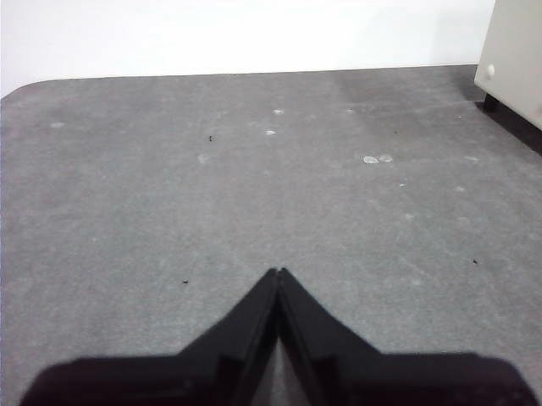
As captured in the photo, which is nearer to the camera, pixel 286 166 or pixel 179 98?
pixel 286 166

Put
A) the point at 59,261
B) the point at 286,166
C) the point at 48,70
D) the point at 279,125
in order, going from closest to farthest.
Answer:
the point at 59,261 < the point at 286,166 < the point at 279,125 < the point at 48,70

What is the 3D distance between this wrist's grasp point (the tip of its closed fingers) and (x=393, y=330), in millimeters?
150

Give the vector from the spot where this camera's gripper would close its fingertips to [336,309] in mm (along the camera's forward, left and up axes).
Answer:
(135, -39, -41)

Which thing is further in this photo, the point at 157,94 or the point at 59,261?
the point at 157,94

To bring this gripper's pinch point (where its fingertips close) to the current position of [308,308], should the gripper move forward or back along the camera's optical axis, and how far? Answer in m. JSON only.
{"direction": "back", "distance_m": 0.024}

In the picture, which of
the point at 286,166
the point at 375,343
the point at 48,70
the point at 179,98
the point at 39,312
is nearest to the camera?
the point at 375,343

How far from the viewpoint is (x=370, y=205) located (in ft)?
1.166

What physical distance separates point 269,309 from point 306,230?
227mm

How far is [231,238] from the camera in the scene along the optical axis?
0.319 metres

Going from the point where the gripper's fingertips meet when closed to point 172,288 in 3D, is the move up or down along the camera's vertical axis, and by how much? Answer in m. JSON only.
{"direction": "down", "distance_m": 0.031}

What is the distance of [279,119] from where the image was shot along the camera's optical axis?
0.523 metres

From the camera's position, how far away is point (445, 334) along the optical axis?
242 millimetres

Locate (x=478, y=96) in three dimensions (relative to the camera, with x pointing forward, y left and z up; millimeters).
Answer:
(582, -303, 162)

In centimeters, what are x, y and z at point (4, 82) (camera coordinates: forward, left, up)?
(67.4, 47.8, 21.3)

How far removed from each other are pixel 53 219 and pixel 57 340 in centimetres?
13.9

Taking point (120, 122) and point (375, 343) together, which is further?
point (120, 122)

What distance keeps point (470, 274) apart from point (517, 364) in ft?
0.237

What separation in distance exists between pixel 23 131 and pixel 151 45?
265 millimetres

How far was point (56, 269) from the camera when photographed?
0.959ft

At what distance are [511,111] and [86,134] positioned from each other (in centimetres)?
56.5

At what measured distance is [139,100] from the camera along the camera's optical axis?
588 millimetres

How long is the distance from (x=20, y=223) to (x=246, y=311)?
1.065 ft

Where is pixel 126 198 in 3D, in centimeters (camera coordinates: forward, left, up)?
(36.9, 14.4, 0.5)

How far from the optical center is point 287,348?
10.5 centimetres

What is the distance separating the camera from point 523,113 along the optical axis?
17.72 inches

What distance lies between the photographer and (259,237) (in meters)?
0.320
